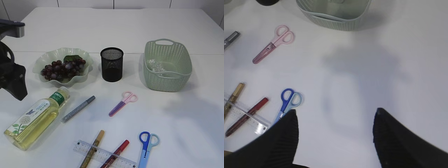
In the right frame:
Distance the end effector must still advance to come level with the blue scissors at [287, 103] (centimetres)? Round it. Roughly 25 cm.
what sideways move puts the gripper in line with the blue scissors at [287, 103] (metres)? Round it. Approximately 0.11 m to the left.
